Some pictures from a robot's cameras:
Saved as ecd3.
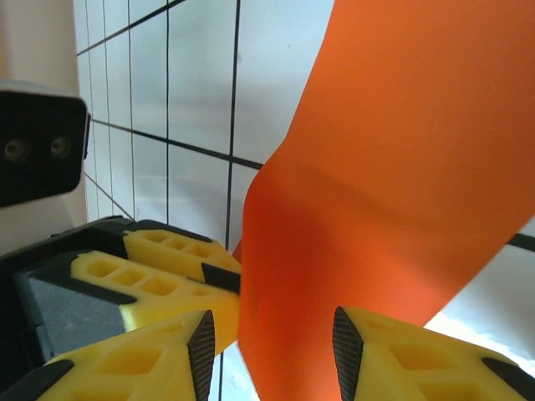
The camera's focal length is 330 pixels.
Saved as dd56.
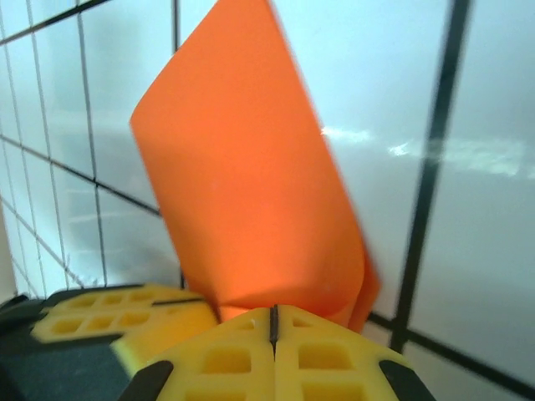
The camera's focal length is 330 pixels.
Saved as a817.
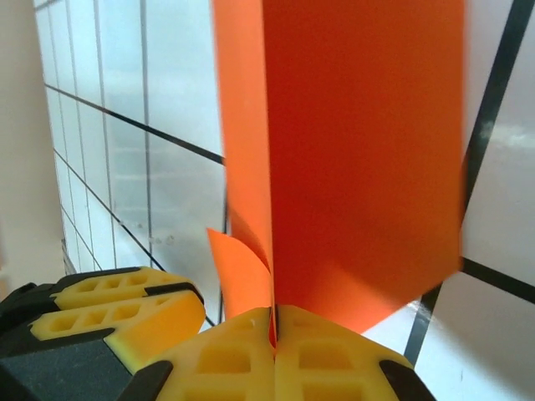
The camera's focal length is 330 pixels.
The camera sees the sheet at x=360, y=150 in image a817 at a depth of 92 mm.
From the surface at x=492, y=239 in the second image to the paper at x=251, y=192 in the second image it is 69 mm.
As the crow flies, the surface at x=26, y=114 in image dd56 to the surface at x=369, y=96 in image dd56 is 346 mm.
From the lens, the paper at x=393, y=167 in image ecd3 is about 114 mm away.
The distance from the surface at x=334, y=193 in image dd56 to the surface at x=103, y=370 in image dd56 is 94 mm.
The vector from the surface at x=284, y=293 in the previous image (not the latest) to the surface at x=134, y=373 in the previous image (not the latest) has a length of 57 mm.
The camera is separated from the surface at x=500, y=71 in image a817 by 70 mm.
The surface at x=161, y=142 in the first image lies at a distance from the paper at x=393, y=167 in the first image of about 219 mm.
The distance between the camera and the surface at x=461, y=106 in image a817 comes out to 77 mm.
